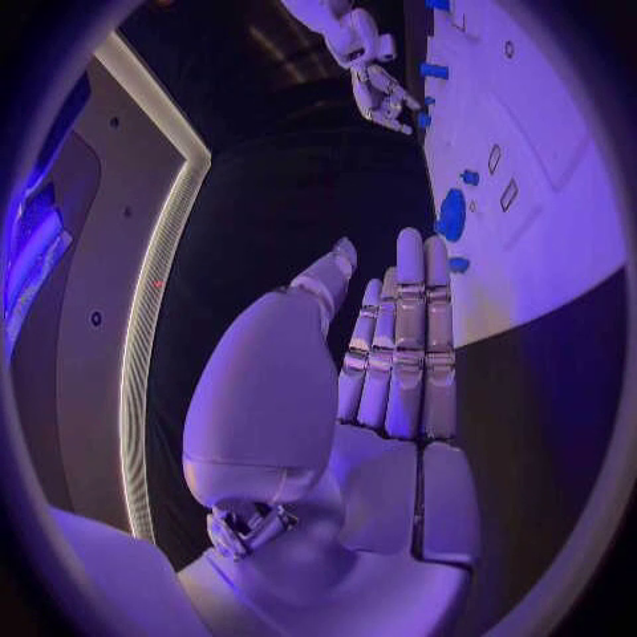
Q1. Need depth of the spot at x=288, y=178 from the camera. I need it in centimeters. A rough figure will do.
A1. 82 centimeters

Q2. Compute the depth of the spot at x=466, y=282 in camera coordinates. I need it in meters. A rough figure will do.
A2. 0.17 meters

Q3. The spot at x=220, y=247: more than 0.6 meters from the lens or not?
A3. yep

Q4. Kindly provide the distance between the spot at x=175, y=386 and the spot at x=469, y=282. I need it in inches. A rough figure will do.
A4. 48 inches

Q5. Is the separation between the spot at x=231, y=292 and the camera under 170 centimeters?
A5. yep

